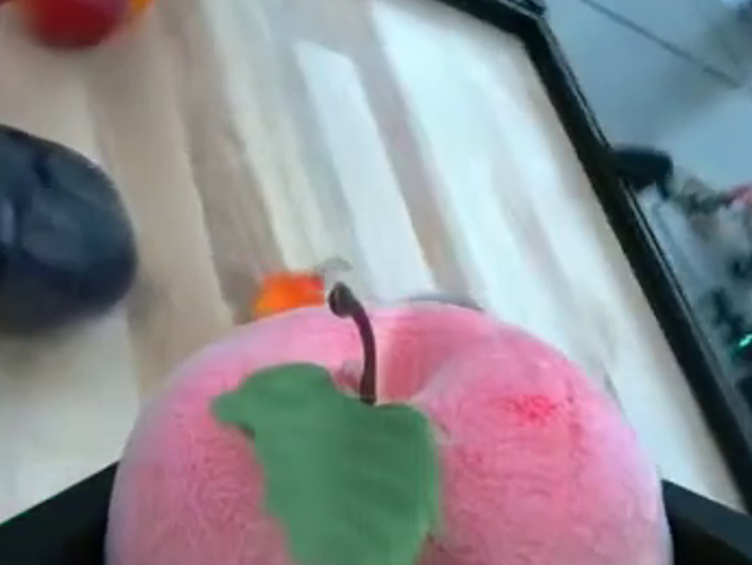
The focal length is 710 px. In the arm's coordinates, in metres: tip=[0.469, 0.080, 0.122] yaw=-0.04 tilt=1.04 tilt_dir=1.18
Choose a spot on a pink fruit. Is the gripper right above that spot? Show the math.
Pink fruit: pixel (386, 520)
Going straight down, the gripper lands at: (377, 494)
Gap right in the image ≈ -0.020 m
Gap up in the image ≈ -0.019 m
Image right, in the arm's axes = (cos(yaw), sin(yaw)) = (cos(-0.04), sin(-0.04)) = (0.999, -0.040)
Image up, in the arm's axes = (-sin(yaw), cos(yaw)) = (0.040, 0.999)
Move = gap right × image right + gap up × image up = -0.020 × (0.999, -0.040) + (-0.019) × (0.040, 0.999) = (-0.021, -0.018) m
Target = tip + move = (0.469, 0.080) + (-0.021, -0.018) = (0.448, 0.062) m
Distance to move = √((-0.021)² + (-0.018)²) = 0.028 m
Lined up (within 0.02 m)? 0.028 ≥ 0.02, so no
